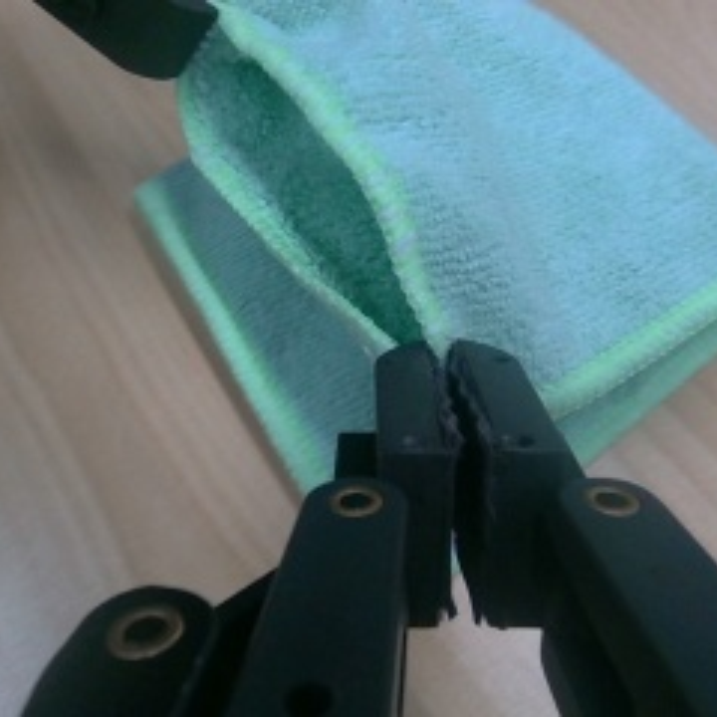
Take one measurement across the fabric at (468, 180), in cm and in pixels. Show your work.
Real size ≈ 12.8 cm
Edges: (251, 398), (597, 52)
Size in pixels = √((597 - 251)² + (398 - 52)²) = 489 px
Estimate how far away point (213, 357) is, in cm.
16.4
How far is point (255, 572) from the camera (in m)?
0.139
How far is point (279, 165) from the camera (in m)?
0.127
